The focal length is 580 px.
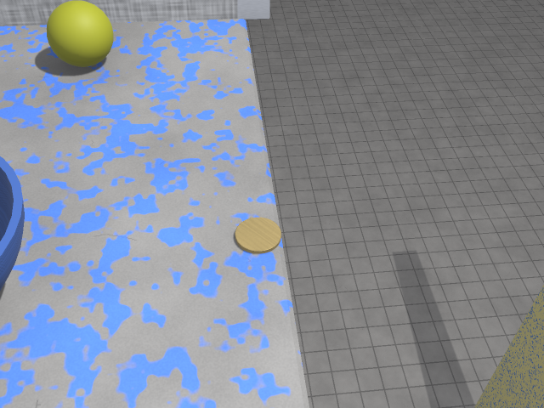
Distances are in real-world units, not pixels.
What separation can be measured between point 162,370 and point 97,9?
20.8 cm

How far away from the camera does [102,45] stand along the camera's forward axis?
0.315 metres

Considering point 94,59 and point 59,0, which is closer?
point 94,59

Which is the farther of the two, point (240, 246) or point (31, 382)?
point (240, 246)

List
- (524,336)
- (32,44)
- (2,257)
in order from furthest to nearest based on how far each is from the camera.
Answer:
1. (524,336)
2. (32,44)
3. (2,257)

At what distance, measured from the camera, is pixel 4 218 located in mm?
219

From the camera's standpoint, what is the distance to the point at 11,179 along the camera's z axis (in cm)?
20.7

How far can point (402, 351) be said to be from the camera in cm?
114.5

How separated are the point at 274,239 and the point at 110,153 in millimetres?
96

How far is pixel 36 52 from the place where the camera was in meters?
0.341

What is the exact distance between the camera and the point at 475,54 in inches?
77.68

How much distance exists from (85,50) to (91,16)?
0.018m

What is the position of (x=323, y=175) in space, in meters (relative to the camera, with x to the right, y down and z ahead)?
(0.134, -0.074, 1.514)

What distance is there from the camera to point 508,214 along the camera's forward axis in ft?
4.677

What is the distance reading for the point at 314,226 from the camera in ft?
4.534

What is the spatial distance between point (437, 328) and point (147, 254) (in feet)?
3.459

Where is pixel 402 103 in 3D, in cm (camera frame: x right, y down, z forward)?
(39.5, -30.5, 175.7)

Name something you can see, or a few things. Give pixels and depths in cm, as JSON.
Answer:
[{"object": "coin", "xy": [257, 235], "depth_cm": 23.8}]
